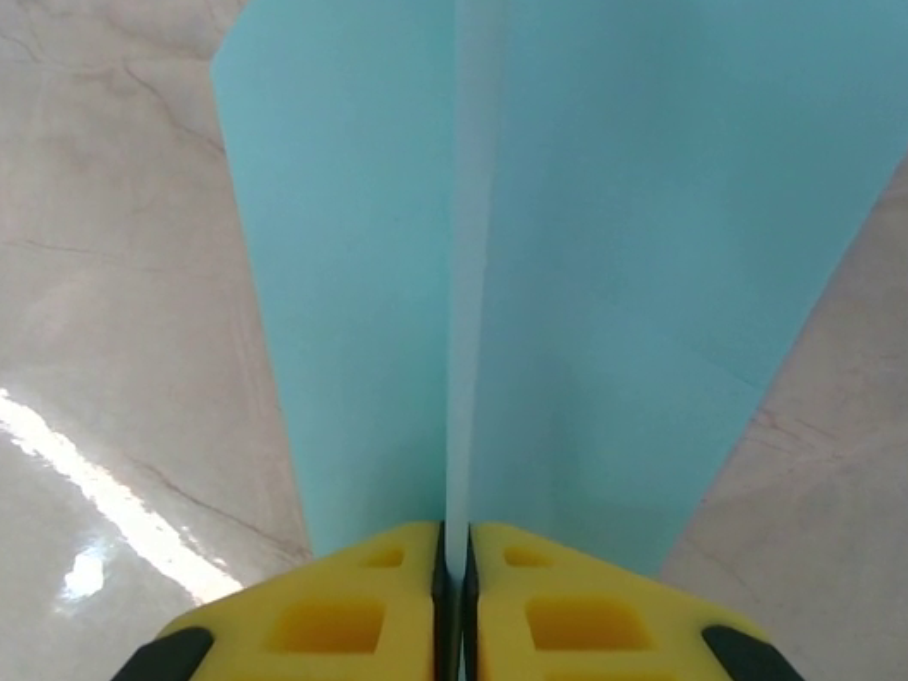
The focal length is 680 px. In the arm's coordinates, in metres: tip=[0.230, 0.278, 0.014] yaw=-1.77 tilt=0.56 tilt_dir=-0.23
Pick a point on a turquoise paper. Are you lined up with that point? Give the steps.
Turquoise paper: at (725, 60)
Spot straight below the gripper: (455, 548)
Gap right in the image ≈ 0.041 m
Gap up in the image ≈ 0.070 m
Image right, in the arm's axes = (cos(yaw), sin(yaw)) = (cos(-1.77), sin(-1.77)) = (-0.198, -0.980)
Image up, in the arm's axes = (-sin(yaw), cos(yaw)) = (0.980, -0.198)
Move = gap right × image right + gap up × image up = 0.041 × (-0.198, -0.980) + 0.070 × (0.980, -0.198) = (0.060, -0.054) m
Target = tip + move = (0.230, 0.278) + (0.060, -0.054) = (0.290, 0.224) m
Distance to move = √(0.060² + (-0.054)²) = 0.081 m
Lined up (within 0.02 m)? 0.081 ≥ 0.02, so no
